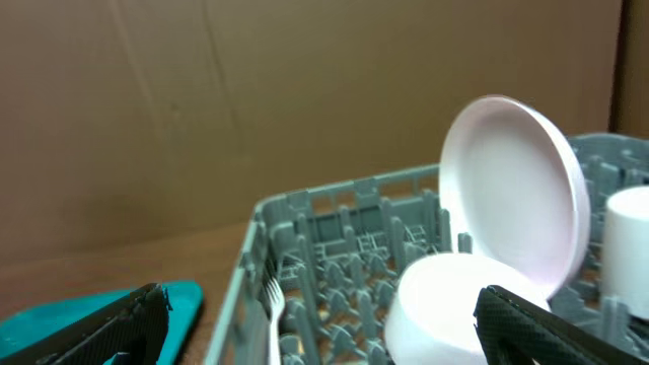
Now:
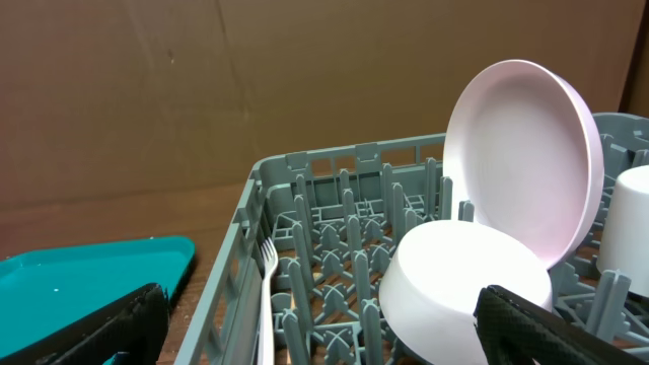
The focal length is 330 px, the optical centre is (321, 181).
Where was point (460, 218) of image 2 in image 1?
[460, 250]
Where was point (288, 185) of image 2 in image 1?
[291, 224]
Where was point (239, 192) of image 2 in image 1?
[243, 234]
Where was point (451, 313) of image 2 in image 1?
[455, 351]
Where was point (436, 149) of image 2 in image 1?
[433, 179]
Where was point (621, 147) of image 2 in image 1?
[612, 166]
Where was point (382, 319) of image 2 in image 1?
[388, 358]
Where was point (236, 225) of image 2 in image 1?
[242, 270]
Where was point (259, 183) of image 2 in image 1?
[262, 224]
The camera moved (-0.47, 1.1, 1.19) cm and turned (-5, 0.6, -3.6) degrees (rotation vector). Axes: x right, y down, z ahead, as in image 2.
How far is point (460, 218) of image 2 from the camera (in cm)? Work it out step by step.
In image 1: (460, 250)
Lens distortion: small
Without the rotation = (460, 250) rotated by (5, -0.6, 3.6) degrees = (450, 228)
Disparity in x = 450 - 460 = -10 px
Pixels from centre = 450 - 321 = 129 px
Depth = (focal length × move right - pixels from centre × move ahead) / disparity = (330 × (-0.47) - 129 × 1.19) / (-10) = (-155.1 - 153.51) / (-10) = -308.61 / (-10) = 30.9 cm
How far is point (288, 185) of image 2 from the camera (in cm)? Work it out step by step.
In image 1: (291, 224)
Lens distortion: small
Without the rotation = (291, 224) rotated by (5, -0.6, 3.6) degrees = (286, 193)
Disparity in y = 193 - 185 = 8 px, too small to triangulate
Depth ≈ 45.8 cm
